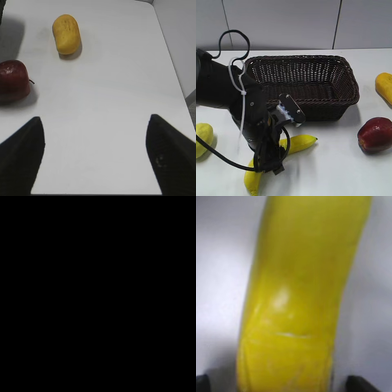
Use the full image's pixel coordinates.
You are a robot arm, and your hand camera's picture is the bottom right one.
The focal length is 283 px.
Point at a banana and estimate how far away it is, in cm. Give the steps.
Position in the image: (295, 324)
Edges: (242, 320), (335, 332)
Size in pixels = √((335 − 242)² + (332 − 320)²) = 94 px
Real size ≈ 3.4 cm
Distance from the camera = focal length × real size ÷ size in pixels = 283 × 3.4 ÷ 94 = 10.2 cm
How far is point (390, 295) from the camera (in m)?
0.11
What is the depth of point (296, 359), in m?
0.10
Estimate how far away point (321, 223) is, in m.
0.09
